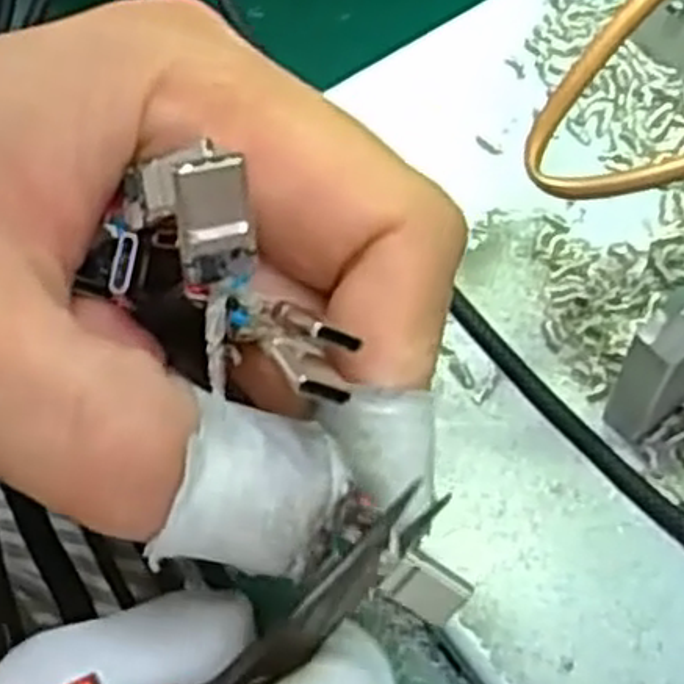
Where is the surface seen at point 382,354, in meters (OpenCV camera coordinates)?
(0.005, 0.002, 0.136)

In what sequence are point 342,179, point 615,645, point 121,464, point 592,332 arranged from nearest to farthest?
point 121,464, point 342,179, point 615,645, point 592,332

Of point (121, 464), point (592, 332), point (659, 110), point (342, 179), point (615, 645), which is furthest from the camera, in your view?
point (659, 110)

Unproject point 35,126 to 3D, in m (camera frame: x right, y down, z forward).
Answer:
(-0.039, -0.027, 0.133)

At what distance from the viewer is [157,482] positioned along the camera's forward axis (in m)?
0.117

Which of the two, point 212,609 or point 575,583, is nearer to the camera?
point 212,609

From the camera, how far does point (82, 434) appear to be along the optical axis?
0.385 ft

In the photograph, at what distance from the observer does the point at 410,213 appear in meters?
0.138

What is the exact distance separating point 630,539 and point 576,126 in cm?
10.9

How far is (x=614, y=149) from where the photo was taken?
264 millimetres

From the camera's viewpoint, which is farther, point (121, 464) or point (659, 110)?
point (659, 110)

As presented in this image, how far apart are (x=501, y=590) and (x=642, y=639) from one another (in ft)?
0.094

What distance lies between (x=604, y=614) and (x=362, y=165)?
0.114 metres

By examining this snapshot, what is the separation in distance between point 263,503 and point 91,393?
0.024 m

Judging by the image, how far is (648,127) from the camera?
266mm

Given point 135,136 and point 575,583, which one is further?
point 575,583

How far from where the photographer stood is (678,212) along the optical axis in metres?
0.251

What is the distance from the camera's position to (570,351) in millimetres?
234

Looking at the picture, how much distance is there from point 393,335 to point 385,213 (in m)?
0.016

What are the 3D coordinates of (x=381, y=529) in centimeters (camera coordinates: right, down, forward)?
(0.5, 2.3, 12.6)

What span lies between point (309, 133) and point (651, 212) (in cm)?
14.0

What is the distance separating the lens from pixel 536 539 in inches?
8.45

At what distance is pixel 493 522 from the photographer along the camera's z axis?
8.54 inches
